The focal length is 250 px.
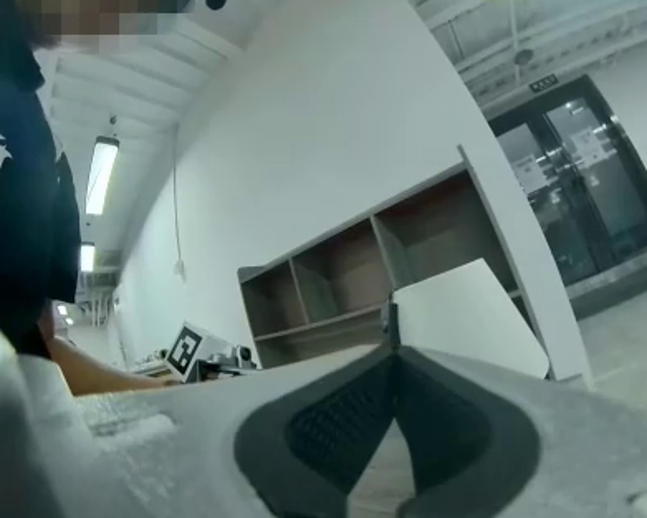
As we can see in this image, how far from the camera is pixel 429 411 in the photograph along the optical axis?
0.272ft

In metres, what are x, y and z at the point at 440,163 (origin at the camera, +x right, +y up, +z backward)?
(0.302, 0.253, -0.572)

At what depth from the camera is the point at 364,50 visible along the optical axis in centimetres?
71.9

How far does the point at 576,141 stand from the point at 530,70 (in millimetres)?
1044

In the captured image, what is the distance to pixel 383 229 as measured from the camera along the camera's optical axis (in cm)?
59.8

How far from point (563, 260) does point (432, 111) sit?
2814 millimetres

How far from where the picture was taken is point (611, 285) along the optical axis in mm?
1565

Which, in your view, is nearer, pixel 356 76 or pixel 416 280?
pixel 416 280

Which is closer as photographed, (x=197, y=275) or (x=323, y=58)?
(x=323, y=58)

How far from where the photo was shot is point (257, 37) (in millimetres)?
1222

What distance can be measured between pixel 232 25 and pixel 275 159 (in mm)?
1159

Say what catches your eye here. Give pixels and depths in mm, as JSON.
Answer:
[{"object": "shade", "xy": [470, 313], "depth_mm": 264}]

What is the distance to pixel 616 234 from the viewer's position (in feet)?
4.99

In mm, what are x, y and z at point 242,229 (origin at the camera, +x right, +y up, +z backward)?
(-377, 131, -1180)

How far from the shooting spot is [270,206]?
103.8 centimetres

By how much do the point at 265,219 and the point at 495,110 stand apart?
10.012ft

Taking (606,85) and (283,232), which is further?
(606,85)

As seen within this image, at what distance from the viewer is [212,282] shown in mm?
1401
